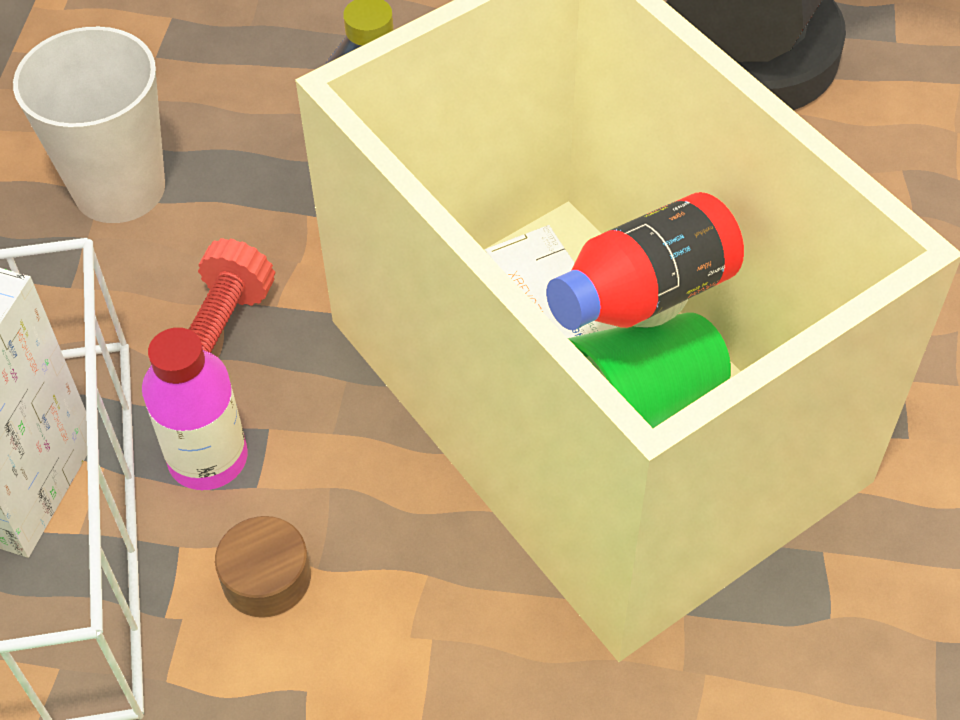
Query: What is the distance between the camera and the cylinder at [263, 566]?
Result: 867 mm
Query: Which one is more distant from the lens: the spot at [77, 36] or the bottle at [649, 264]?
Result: The spot at [77, 36]
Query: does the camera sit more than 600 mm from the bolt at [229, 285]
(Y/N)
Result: Y
